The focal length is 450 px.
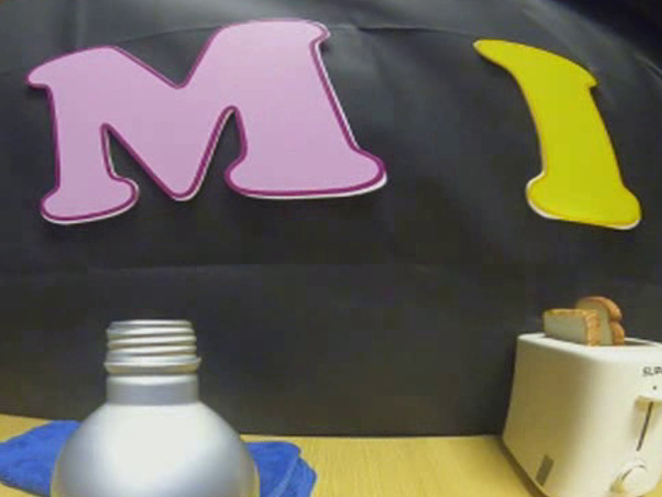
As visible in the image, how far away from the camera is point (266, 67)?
0.418 meters

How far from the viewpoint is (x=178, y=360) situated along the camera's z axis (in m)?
0.107

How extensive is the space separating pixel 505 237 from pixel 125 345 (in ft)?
1.359

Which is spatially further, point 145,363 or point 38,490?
point 38,490

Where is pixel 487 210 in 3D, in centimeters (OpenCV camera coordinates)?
(16.6, -5.2, 43.4)

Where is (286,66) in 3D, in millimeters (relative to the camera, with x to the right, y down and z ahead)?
(-25, -214, 419)

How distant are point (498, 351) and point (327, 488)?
9.67 inches

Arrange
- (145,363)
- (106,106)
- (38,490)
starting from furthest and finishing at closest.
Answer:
(106,106), (38,490), (145,363)

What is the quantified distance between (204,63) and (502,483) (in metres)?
0.545

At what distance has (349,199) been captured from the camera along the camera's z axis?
0.429 metres

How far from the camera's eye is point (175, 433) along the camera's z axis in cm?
9.7

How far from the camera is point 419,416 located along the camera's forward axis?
46.4 centimetres

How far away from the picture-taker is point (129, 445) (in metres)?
0.089

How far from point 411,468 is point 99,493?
1.252 ft

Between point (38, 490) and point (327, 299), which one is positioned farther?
point (327, 299)

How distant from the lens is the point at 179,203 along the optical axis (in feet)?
1.380

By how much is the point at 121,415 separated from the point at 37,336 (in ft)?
1.465

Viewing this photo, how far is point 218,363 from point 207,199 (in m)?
0.199

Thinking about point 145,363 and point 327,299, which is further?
point 327,299

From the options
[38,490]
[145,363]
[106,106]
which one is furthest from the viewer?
[106,106]

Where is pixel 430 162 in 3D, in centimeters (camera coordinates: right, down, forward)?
(10.6, -10.1, 43.1)

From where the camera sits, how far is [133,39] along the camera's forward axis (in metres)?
0.414

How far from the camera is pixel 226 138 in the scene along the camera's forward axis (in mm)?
417
